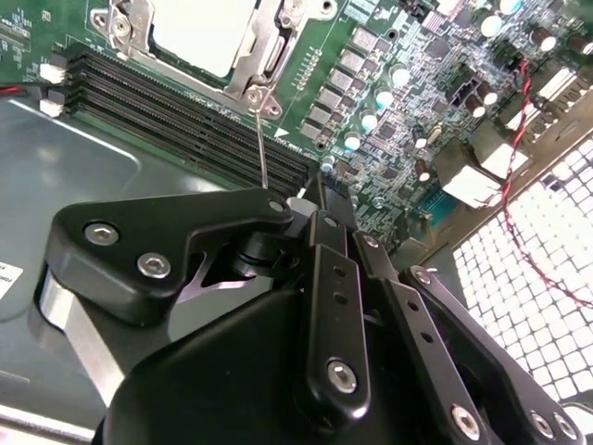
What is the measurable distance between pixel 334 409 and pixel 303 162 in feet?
0.541

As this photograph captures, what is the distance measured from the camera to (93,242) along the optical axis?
0.071m

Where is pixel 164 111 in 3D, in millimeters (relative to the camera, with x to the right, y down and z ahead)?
(-73, -60, 202)

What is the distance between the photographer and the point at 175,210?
0.090m

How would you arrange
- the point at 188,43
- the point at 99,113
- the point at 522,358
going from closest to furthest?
the point at 522,358 < the point at 188,43 < the point at 99,113

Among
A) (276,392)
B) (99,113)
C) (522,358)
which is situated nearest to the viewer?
(276,392)

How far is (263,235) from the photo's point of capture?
108 mm

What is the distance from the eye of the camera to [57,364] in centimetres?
13.1

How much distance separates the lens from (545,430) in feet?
0.254

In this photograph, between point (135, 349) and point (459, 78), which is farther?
point (459, 78)

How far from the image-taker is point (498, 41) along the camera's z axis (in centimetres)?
16.1

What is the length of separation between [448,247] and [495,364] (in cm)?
11.6

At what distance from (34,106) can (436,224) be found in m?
0.242

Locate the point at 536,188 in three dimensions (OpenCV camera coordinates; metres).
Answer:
(0.107, -0.014, 0.162)

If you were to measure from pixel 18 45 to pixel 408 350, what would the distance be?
235 millimetres

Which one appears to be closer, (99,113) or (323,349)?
(323,349)

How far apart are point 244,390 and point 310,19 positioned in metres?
0.159

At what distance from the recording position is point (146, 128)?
0.211 meters

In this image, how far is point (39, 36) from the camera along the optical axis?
0.607 feet

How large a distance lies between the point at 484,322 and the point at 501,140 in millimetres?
82

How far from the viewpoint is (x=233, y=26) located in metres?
0.163

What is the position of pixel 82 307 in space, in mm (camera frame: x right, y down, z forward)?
(-41, 17, 69)

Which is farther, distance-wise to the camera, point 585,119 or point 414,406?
point 585,119
